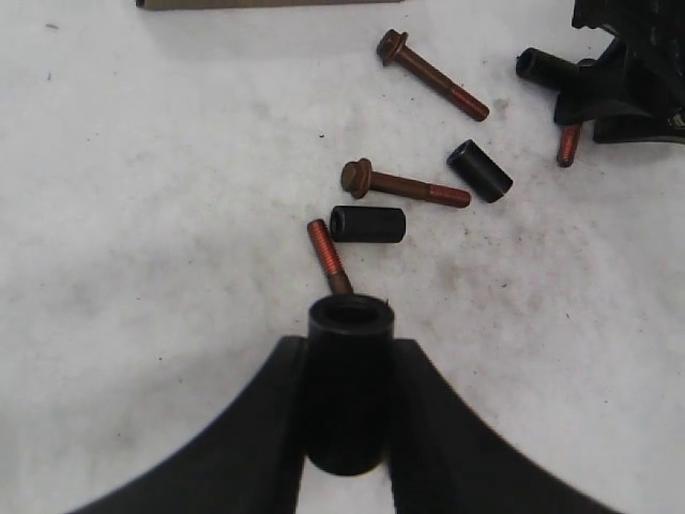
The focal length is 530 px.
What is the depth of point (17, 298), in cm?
20.3
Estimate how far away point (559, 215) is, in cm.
31.5
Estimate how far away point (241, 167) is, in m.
0.249
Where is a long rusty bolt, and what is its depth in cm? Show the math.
Position in the image: (393, 48)
Edge pixels: (383, 37), (465, 113)
Size in the image = sqrt((465 - 383)**2 + (113 - 37)**2) = 112 px
Actual size ~ 6.4 cm
Depth = focal length * actual size / size in the image = 530 * 6.4 / 112 = 30.3 cm
